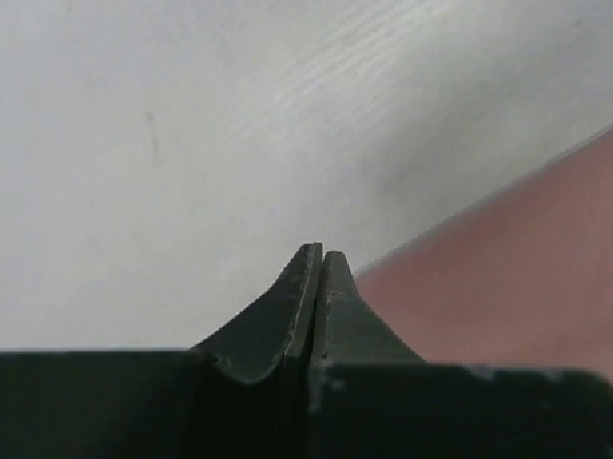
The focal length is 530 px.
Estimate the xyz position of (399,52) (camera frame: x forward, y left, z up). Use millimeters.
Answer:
(196, -36, 68)

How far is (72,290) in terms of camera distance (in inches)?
10.45

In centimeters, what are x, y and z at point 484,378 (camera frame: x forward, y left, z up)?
(3.3, -1.1, -0.9)

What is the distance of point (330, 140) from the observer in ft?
0.698

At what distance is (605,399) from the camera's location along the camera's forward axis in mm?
32

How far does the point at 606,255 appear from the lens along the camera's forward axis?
0.200 metres

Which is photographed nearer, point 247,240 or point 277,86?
point 277,86

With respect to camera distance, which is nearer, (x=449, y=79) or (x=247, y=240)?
(x=449, y=79)

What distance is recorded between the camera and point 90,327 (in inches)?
10.63

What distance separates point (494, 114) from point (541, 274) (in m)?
0.068

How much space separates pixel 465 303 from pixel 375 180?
0.211 ft

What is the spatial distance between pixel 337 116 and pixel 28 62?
0.459 feet

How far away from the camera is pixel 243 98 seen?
8.51 inches

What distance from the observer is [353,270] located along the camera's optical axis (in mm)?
227

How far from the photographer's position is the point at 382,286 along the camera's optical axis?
0.741ft

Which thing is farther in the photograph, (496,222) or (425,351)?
(425,351)

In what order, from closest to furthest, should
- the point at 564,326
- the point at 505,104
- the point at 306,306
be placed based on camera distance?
the point at 306,306 < the point at 505,104 < the point at 564,326

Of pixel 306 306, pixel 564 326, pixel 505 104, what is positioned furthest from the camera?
pixel 564 326

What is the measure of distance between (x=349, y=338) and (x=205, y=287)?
0.562 ft

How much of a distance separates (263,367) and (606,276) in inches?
7.15

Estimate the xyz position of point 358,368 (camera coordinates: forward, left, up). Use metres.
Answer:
(0.034, -0.003, -0.009)

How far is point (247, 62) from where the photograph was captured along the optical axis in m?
0.211

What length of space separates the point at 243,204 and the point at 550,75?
0.134 meters
